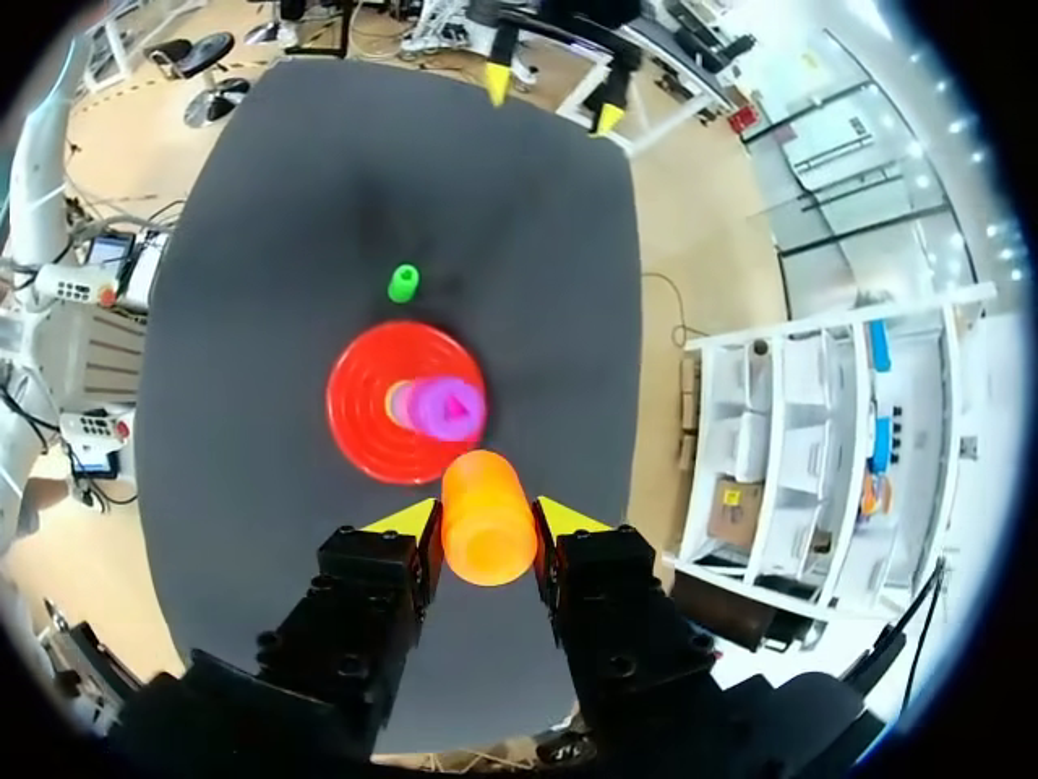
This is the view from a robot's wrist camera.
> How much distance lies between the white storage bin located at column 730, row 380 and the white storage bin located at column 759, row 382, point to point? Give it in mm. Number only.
159
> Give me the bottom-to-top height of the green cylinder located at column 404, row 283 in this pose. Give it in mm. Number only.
52
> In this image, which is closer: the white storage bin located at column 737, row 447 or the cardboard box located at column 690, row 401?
white storage bin
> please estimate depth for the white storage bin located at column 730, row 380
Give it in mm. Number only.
1314
